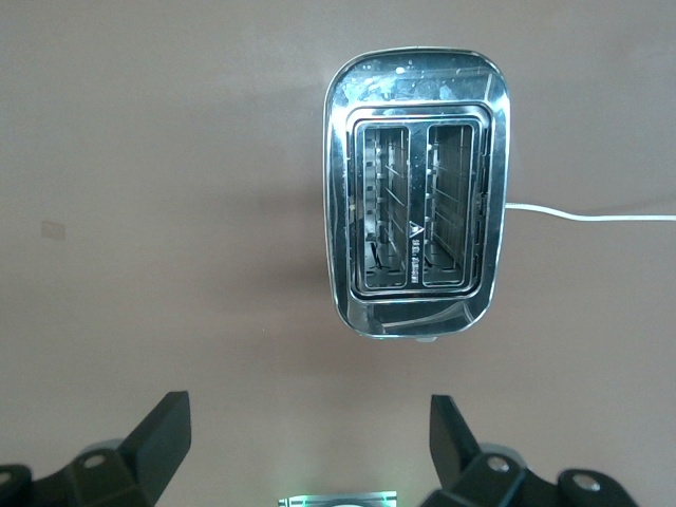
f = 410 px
Quick question, how long is the chrome-topped toaster at pixel (418, 189)? Use cm. Return JSON. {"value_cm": 24.7}
With the gripper opened to 30 cm, will the chrome-topped toaster at pixel (418, 189) fit between the fingers? Return JSON. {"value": true}
Give me the depth of the chrome-topped toaster at pixel (418, 189). Use cm. Return JSON. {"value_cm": 34.4}
